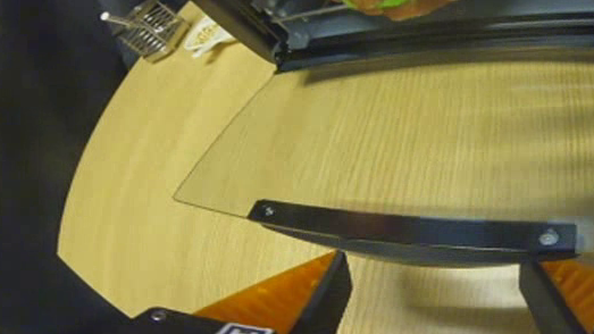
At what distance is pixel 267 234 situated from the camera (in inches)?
9.68

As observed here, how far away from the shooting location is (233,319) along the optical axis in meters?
0.096

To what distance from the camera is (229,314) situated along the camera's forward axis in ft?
0.328

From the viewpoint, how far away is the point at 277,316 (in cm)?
9.8

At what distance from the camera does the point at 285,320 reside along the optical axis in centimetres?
9.5

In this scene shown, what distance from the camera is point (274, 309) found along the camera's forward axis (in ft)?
0.338

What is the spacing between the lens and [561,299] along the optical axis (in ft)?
0.216
